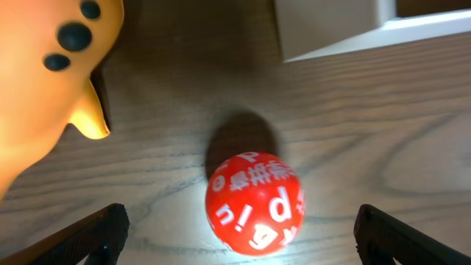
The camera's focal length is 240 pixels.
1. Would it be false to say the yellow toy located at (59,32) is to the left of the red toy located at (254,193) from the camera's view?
no
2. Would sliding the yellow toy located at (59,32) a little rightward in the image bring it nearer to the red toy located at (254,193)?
yes
